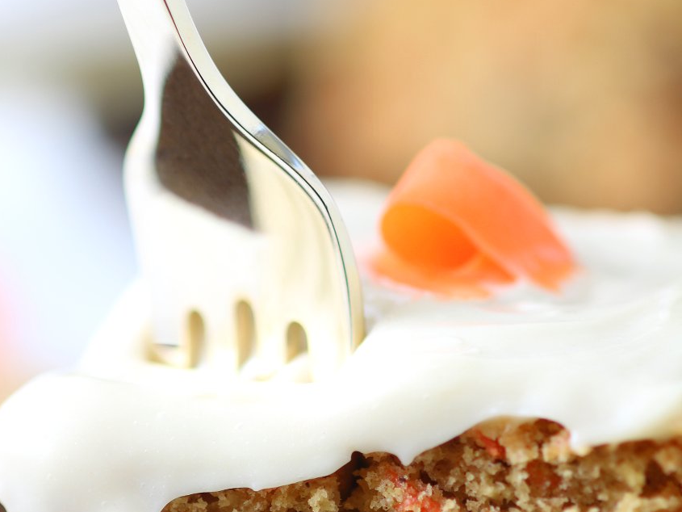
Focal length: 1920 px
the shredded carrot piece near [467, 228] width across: 1.6 centimeters
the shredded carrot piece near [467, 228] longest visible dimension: 2.2 centimeters
